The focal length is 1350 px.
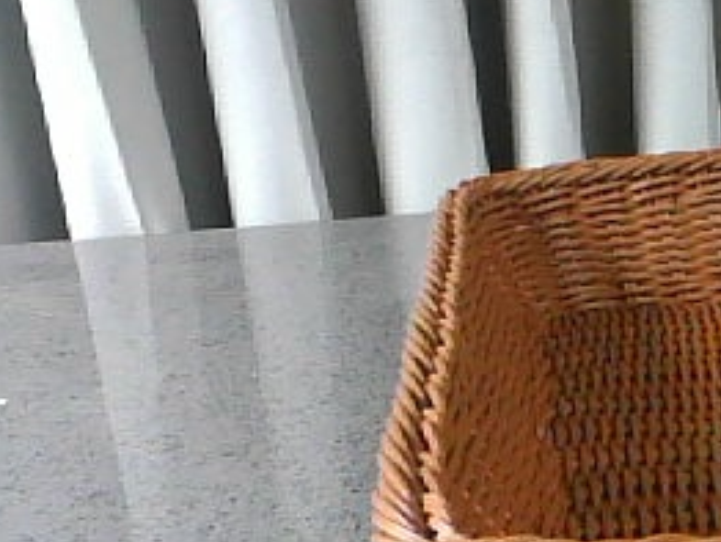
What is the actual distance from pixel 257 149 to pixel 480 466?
47.7 cm

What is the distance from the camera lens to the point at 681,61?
0.753 meters

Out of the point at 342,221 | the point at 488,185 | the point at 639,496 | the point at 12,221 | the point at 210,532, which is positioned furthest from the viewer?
the point at 12,221

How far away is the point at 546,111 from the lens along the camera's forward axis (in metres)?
0.767

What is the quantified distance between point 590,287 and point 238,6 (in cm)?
30.8

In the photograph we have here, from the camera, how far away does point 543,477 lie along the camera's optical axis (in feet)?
1.304

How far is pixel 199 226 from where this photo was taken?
83.5cm

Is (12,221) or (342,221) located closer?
(342,221)

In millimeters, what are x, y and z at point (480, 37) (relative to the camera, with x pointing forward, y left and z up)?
(776, -68, 133)

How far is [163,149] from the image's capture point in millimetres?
808

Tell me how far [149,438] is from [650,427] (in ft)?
0.619

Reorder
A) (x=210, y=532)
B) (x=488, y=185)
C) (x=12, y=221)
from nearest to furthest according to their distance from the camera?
(x=210, y=532) → (x=488, y=185) → (x=12, y=221)

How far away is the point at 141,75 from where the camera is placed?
0.792m

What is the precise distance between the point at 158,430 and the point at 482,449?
20.0cm

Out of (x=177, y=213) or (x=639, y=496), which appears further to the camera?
(x=177, y=213)

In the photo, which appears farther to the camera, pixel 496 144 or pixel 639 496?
pixel 496 144

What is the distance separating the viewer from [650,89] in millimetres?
766

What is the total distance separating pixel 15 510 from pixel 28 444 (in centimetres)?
5.7

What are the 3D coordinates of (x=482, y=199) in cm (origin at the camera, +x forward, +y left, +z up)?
(54.3, -4.9, 2.9)

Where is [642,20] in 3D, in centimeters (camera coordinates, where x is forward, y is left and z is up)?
(75.6, -15.8, 14.1)

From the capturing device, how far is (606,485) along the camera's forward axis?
400mm

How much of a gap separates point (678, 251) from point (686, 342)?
0.181ft

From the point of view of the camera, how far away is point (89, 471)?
0.492 meters
